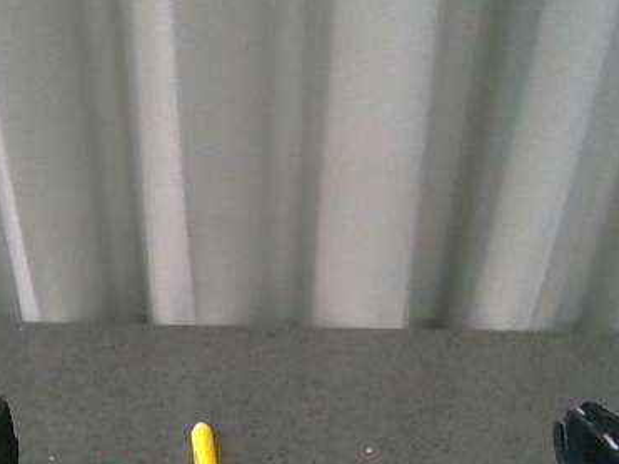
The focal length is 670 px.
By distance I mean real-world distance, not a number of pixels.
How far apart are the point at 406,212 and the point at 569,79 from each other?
0.16 meters

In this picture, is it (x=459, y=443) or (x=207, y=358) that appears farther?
(x=207, y=358)

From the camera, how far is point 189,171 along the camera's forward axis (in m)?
0.56

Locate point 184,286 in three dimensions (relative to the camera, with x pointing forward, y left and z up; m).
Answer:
(0.620, 0.119, -0.051)

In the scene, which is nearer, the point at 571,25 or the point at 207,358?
the point at 571,25

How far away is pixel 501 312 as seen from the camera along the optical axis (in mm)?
671

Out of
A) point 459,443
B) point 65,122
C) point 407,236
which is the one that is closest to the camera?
point 459,443

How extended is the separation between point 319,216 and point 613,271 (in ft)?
0.98

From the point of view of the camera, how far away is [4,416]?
0.295 feet

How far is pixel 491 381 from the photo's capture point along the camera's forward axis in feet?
1.94

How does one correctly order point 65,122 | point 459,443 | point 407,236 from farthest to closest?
1. point 407,236
2. point 65,122
3. point 459,443

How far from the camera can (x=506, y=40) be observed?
578 millimetres

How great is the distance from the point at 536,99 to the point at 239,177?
0.834 feet

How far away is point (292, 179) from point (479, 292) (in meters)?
0.22

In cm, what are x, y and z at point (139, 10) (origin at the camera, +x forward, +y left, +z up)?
(51.7, 13.4, 17.3)

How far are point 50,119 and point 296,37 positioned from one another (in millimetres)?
219

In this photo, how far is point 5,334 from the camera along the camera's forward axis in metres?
0.61

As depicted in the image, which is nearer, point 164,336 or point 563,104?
point 563,104

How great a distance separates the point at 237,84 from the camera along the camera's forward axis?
552mm

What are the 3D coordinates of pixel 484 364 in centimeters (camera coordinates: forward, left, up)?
(61.3, -15.5, -12.0)

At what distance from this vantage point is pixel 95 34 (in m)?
0.56

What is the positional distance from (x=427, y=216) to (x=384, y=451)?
0.22 m

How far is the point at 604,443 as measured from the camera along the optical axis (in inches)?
3.63
